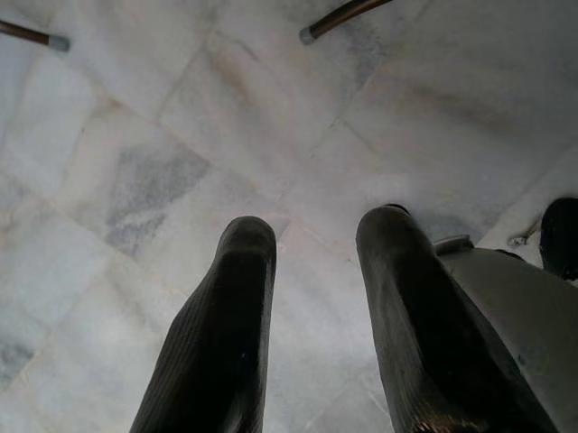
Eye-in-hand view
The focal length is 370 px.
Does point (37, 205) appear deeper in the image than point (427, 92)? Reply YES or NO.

YES

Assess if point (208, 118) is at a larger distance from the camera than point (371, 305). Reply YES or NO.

YES

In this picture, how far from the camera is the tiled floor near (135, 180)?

approx. 0.703 m

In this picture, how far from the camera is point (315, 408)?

approx. 0.686 m

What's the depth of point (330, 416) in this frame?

approx. 0.683 m

